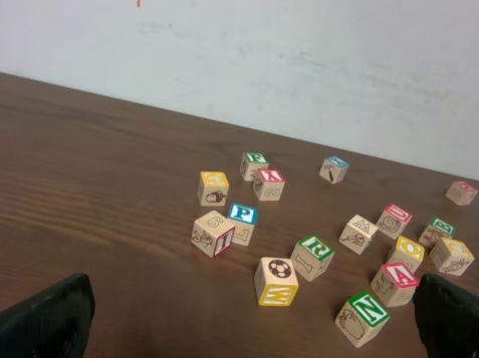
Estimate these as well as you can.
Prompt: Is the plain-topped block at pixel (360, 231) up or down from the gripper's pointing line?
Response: Down

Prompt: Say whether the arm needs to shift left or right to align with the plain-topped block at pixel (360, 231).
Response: Right

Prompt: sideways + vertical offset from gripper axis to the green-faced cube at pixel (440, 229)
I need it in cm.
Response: 24.1 centimetres to the right; 16.8 centimetres down

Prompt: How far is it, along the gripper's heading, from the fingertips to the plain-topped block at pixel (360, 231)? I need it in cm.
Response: 23.6 centimetres

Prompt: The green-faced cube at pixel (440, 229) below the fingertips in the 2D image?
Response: No

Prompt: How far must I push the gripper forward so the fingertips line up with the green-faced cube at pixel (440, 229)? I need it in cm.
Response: 27.2 centimetres

